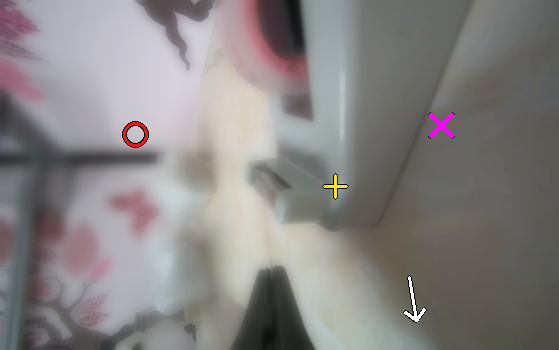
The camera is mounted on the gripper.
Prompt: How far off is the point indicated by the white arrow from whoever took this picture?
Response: Somewhere near 7.2 cm.

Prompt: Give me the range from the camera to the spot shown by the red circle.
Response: Depth: 65.2 cm.

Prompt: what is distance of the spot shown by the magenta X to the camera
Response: Roughly 6.2 cm.

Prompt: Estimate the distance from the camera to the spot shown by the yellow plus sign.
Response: 7.0 cm or so.

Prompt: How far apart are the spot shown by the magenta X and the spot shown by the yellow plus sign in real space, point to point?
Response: About 3.8 cm.

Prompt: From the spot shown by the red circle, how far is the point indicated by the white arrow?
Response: I get 79.0 cm.

